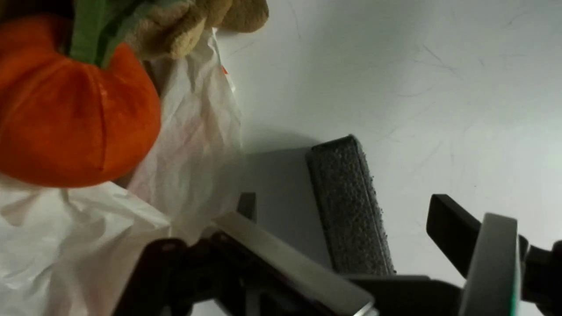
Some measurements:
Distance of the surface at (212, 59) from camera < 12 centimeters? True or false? False
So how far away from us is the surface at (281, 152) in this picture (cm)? ~23.1 centimeters
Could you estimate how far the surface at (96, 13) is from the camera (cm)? ~13.8 centimeters
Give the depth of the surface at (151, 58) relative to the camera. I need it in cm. ~18.8 centimeters
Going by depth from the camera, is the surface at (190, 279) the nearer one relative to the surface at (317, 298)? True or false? False
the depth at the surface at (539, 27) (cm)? ~25.4 centimeters
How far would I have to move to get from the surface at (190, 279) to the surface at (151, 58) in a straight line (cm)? ~14.2 centimeters
